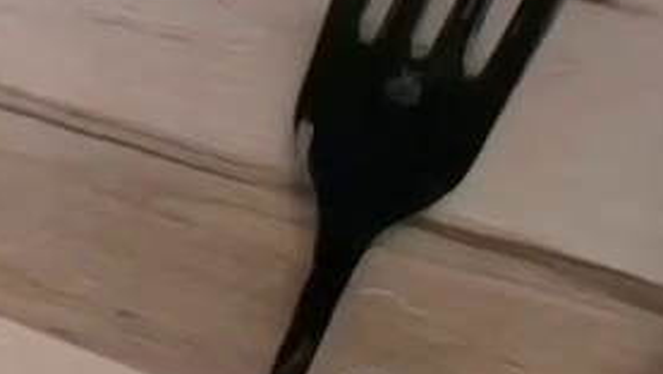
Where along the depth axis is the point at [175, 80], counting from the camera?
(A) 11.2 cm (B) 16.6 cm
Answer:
(A)
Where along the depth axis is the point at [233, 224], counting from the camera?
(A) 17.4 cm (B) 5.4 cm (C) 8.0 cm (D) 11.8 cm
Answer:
(D)
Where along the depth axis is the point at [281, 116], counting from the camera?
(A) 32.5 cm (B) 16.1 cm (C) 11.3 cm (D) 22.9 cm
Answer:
(C)
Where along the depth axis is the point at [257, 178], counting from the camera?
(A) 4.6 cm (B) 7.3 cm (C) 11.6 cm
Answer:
(C)
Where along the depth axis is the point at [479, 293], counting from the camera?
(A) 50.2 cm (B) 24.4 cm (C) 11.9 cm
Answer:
(C)
